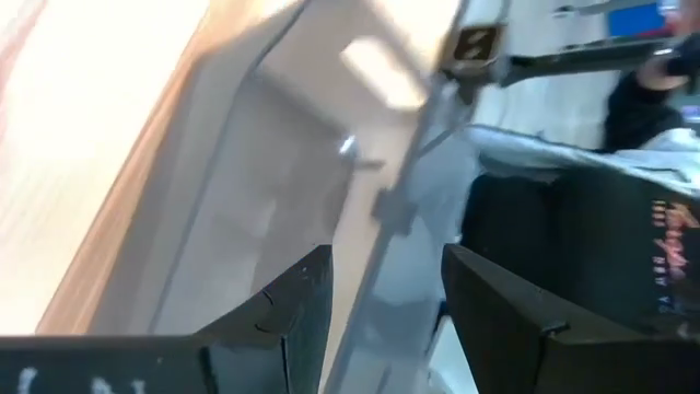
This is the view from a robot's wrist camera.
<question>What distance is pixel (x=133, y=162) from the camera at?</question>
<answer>Looks like 14.2 cm.</answer>
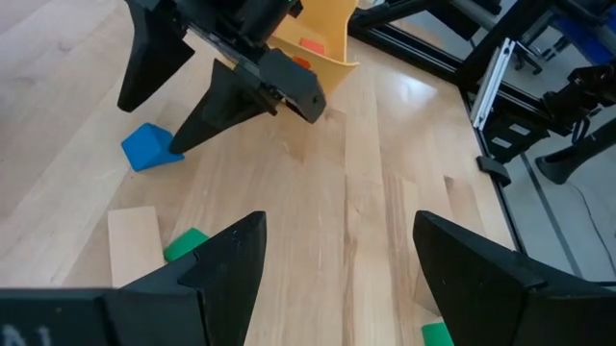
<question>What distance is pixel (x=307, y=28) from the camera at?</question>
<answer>Looks like 43.5 cm.</answer>
